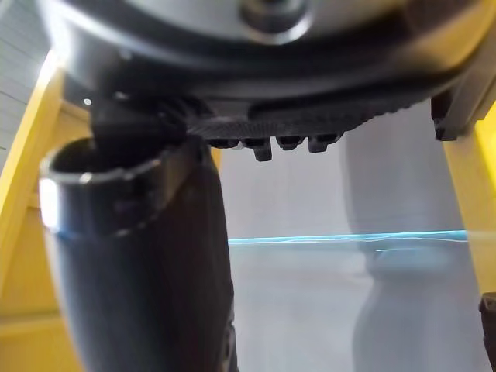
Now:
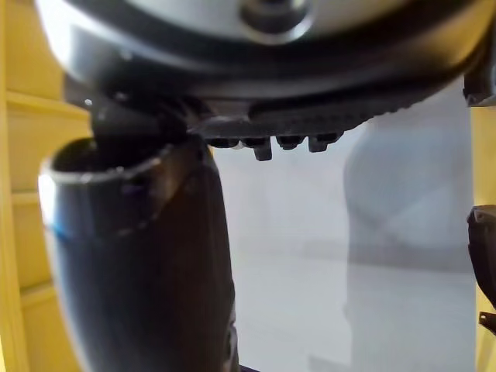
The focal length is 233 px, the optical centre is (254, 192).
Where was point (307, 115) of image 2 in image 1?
on the gripper
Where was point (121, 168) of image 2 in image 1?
on the gripper
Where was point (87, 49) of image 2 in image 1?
moved
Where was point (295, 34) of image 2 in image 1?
moved
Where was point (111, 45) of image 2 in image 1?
moved
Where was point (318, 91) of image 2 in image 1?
on the gripper
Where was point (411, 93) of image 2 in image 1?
on the gripper
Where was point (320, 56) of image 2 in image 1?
on the gripper
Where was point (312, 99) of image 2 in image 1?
on the gripper
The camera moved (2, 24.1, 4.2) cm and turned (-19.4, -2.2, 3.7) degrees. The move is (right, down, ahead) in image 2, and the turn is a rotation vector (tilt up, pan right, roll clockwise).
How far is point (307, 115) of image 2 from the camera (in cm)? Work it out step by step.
Same point in image 1: it moves with the camera, so can't triangulate
Estimated depth ~ 8.3 cm
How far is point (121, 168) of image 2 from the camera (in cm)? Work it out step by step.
Same point in image 1: it moves with the camera, so can't triangulate
Estimated depth ~ 6.2 cm
